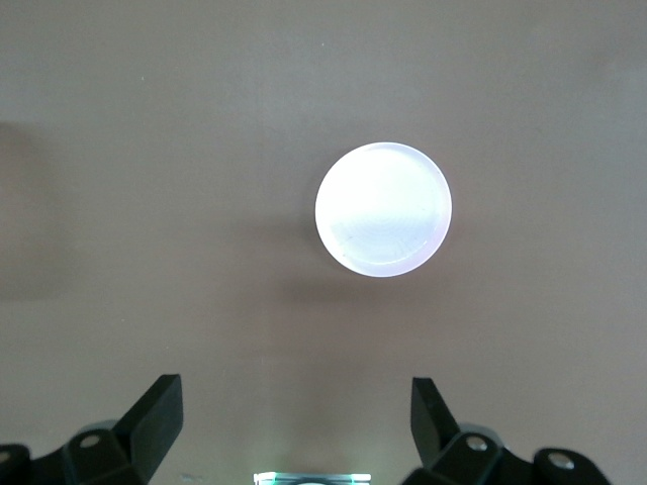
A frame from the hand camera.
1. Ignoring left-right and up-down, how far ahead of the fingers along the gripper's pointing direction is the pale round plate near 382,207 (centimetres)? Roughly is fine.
Around 39 centimetres forward.
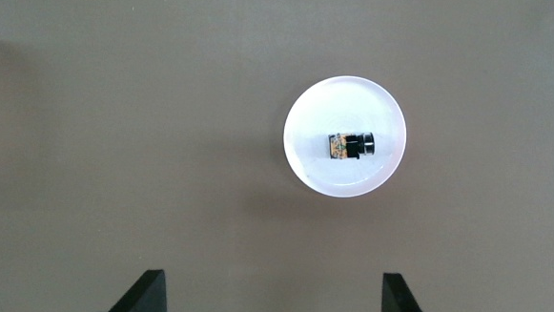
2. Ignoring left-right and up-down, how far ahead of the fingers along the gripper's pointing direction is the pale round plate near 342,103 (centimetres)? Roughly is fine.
Around 41 centimetres forward.
